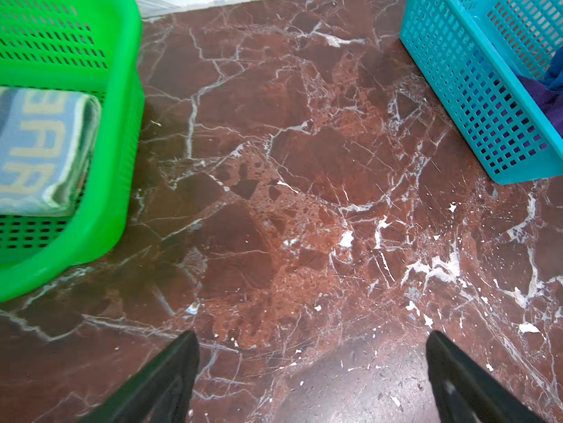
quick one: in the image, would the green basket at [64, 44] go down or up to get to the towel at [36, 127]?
down

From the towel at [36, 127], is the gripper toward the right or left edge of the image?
right

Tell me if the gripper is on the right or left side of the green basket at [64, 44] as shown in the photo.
right

